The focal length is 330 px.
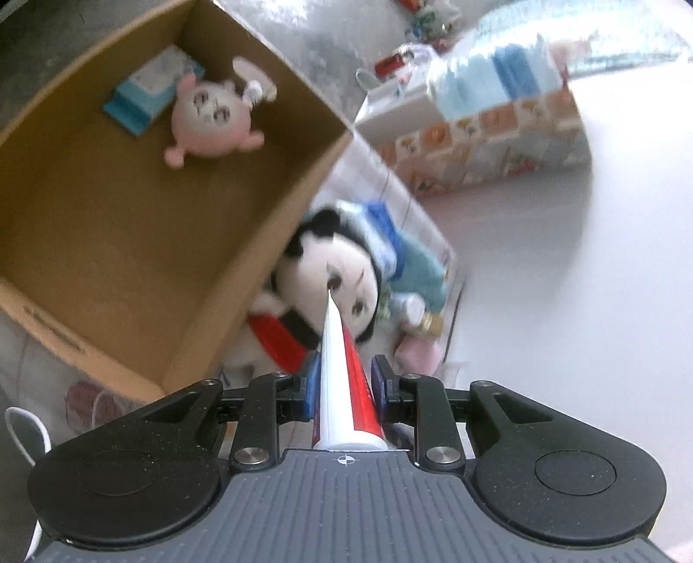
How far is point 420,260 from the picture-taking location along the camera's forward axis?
53.5 centimetres

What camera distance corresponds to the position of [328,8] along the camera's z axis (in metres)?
1.046

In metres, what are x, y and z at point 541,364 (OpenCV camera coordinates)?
(0.372, 0.151, 0.530)

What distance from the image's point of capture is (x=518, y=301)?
62.8 centimetres

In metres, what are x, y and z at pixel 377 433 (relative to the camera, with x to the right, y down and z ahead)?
(0.009, 0.042, 0.086)

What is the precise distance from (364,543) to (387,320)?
51.4cm

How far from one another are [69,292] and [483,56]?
3.534 ft

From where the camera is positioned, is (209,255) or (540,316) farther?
(540,316)

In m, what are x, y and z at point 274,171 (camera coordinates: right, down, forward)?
(-0.098, -0.154, 0.412)

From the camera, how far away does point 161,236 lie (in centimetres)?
31.4

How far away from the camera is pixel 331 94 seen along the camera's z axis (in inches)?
40.96

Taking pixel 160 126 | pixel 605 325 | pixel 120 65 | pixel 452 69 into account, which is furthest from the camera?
pixel 452 69

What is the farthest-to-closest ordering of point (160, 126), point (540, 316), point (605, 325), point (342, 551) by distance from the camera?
point (540, 316) → point (605, 325) → point (160, 126) → point (342, 551)

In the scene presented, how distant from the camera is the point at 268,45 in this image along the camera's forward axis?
0.949ft

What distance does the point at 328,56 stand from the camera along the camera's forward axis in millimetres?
1036

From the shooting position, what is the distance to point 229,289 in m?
0.306

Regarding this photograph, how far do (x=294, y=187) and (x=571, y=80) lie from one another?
43.60 inches

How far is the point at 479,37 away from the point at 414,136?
1.187 metres

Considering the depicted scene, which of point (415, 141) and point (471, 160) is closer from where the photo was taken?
point (471, 160)

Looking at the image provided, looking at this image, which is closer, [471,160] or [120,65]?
[120,65]

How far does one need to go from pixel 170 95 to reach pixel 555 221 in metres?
0.778

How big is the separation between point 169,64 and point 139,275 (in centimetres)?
26.4

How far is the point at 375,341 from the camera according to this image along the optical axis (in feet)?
1.723
